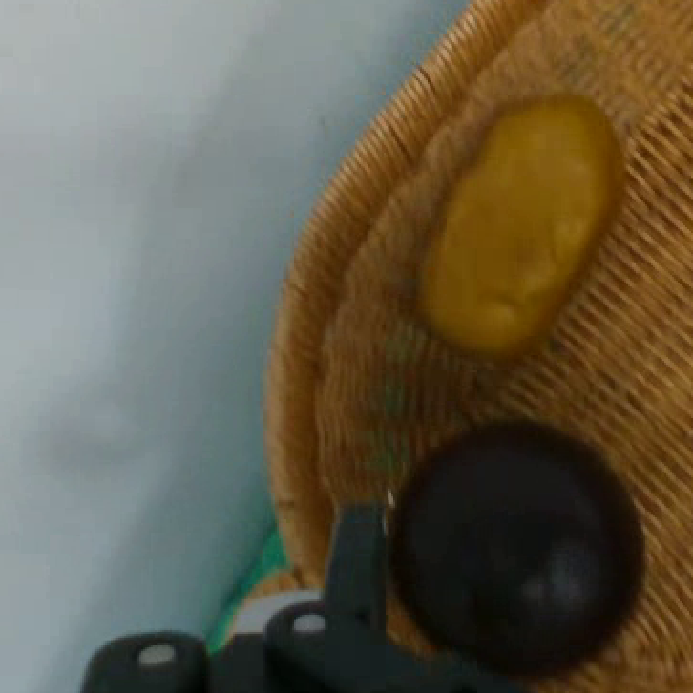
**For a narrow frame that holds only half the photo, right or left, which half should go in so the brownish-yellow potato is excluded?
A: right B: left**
B

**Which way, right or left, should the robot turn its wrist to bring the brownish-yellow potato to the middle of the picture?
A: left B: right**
B

